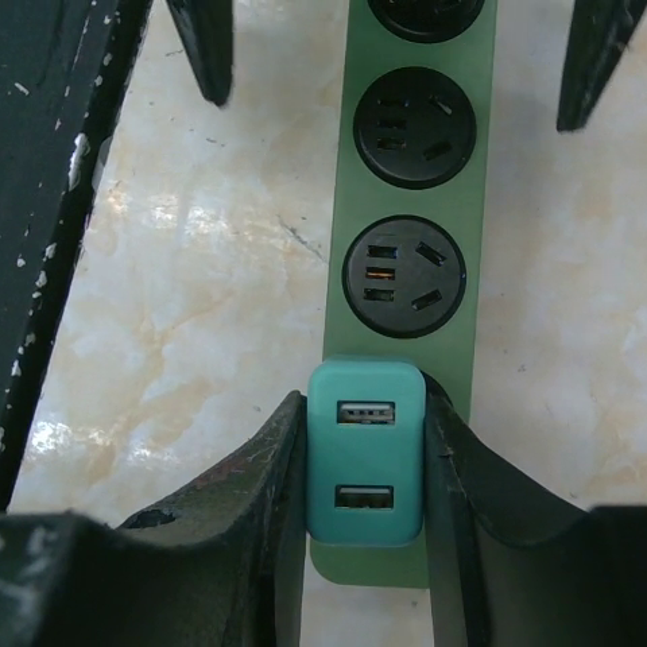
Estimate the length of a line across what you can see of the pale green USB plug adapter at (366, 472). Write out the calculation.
Actual size ~ 4.0 cm
Edges: (366, 359), (366, 546)
Size in pixels = 546 - 359 = 187 px
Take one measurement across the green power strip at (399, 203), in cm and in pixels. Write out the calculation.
Actual size ~ 4.4 cm
Edges: (335, 199), (483, 209)
Size in pixels = sqrt((483 - 335)**2 + (209 - 199)**2) = 148 px
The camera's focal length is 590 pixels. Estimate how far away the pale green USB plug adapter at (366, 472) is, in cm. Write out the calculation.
Distance from the camera = focal length * actual size / size in pixels = 590 * 4.0 / 187 = 12.6 cm
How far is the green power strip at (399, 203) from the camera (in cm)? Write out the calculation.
Distance from the camera = focal length * actual size / size in pixels = 590 * 4.4 / 148 = 17.5 cm
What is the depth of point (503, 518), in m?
0.07
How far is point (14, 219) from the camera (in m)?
0.19
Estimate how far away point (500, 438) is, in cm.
20.9
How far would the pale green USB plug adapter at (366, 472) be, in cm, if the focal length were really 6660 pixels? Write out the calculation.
Distance from the camera = focal length * actual size / size in pixels = 6660 * 4.0 / 187 = 142.5 cm
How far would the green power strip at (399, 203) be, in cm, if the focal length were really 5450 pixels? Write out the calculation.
Distance from the camera = focal length * actual size / size in pixels = 5450 * 4.4 / 148 = 162.0 cm
